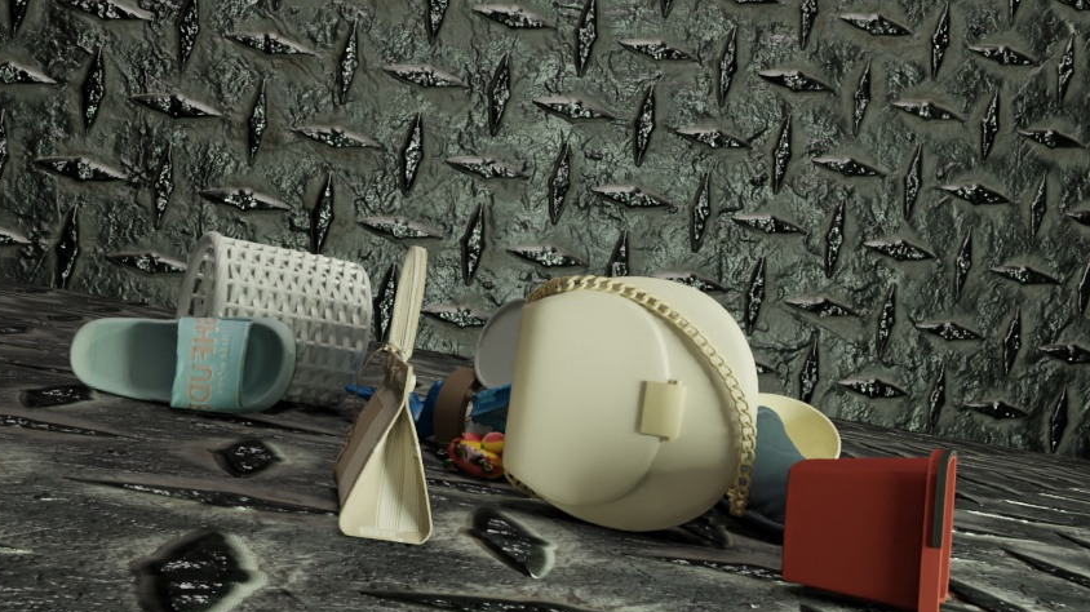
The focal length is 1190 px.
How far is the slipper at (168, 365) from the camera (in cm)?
123.3
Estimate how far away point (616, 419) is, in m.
0.959
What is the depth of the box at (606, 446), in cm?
118.1
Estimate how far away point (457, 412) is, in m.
1.235
